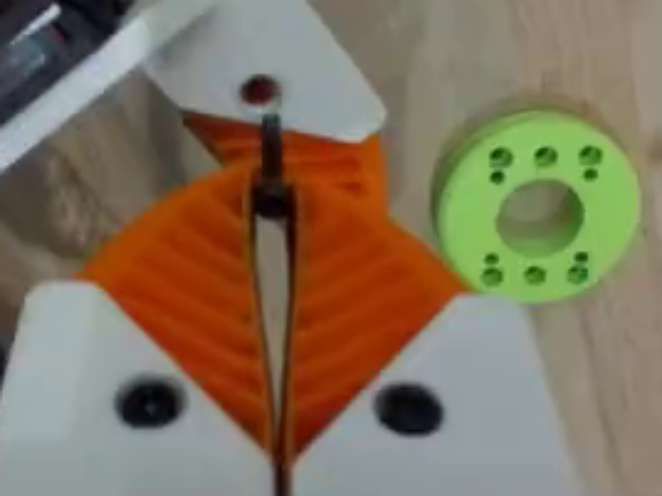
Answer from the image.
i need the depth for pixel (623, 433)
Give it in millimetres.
Maybe 485 millimetres.

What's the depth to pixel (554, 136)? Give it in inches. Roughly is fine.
I'd say 15 inches.

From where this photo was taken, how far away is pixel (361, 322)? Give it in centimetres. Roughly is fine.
Its depth is about 13 centimetres.

